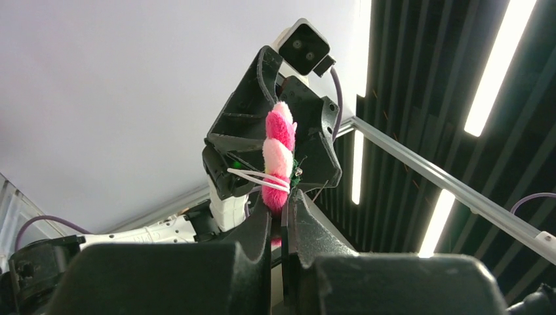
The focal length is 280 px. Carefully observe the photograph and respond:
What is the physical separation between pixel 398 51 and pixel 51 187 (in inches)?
93.06

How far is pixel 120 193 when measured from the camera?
28.85 inches

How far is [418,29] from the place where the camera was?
2042mm

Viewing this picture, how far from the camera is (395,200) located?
303.2cm

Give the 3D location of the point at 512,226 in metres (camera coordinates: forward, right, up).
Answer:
(0.591, 0.485, -0.144)

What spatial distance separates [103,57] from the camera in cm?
55.0

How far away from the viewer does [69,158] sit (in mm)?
624

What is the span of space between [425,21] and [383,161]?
1.41 m

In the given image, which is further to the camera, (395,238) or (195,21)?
(395,238)

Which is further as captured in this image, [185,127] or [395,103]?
[395,103]

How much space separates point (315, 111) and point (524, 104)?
6.780 ft

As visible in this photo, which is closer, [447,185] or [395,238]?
[447,185]

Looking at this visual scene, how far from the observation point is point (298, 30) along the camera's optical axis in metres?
0.28

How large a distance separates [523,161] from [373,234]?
209.4 centimetres

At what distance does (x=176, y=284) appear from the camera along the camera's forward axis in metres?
0.04

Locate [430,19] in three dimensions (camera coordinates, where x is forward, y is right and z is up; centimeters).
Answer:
(197.3, 104.0, 97.1)

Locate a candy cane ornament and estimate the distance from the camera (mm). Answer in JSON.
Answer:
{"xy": [278, 154], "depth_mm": 120}

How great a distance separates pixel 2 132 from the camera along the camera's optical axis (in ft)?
1.77
